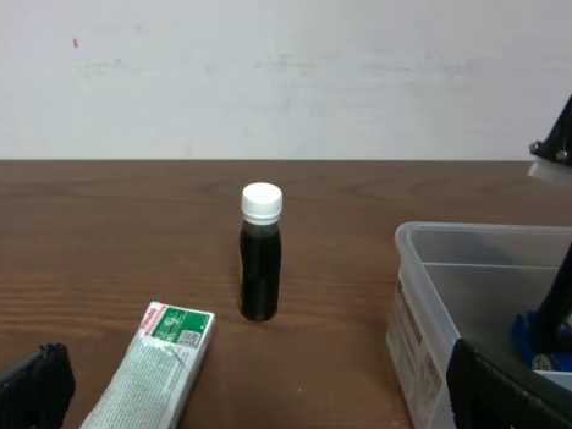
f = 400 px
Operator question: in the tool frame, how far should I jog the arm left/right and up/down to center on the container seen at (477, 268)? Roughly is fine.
17 centimeters to the right; 9 centimeters down

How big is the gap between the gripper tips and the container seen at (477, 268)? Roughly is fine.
26 centimeters

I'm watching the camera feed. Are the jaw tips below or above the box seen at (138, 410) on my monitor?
Above

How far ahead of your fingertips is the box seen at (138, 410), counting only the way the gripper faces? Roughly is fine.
9 centimeters

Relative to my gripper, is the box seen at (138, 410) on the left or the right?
Left

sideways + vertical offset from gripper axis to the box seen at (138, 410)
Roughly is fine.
7 centimeters to the left; 13 centimeters down

